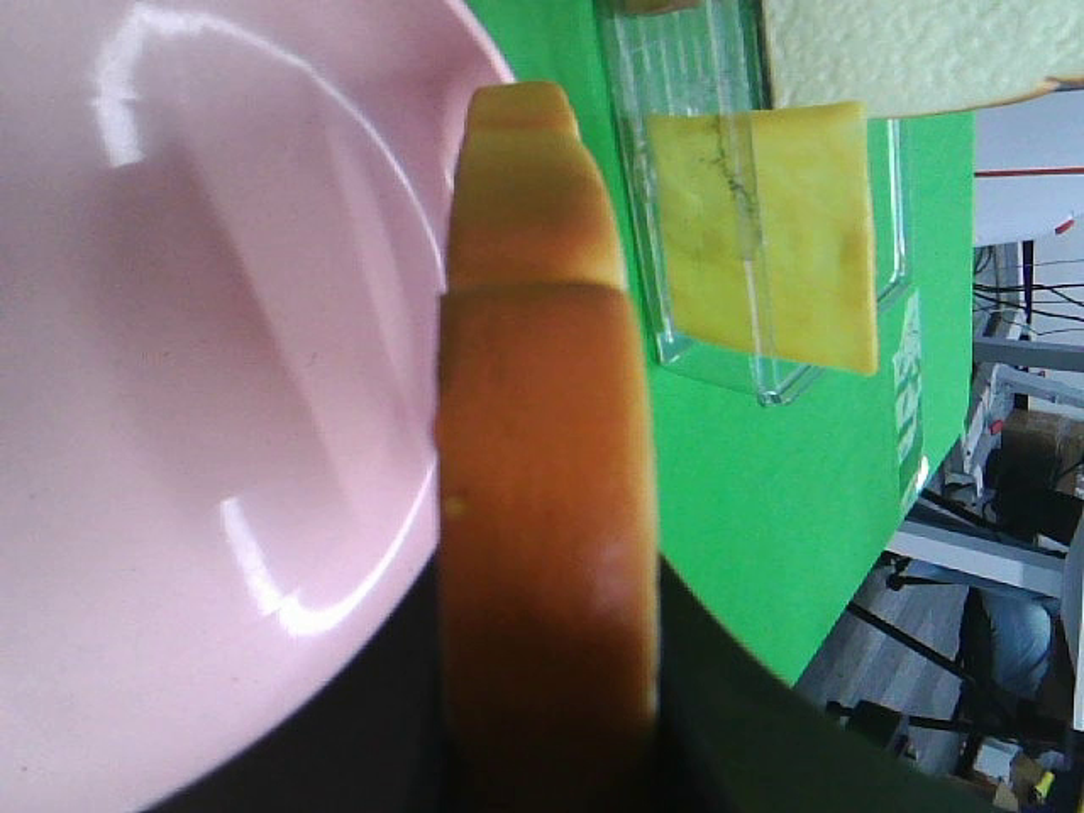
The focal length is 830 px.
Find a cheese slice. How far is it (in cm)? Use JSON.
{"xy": [810, 204], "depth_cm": 24.2}
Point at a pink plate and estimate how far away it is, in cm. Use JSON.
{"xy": [227, 168], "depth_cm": 17.5}
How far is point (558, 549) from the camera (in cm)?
6.6
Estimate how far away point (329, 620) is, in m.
0.206
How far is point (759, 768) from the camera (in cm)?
6.4
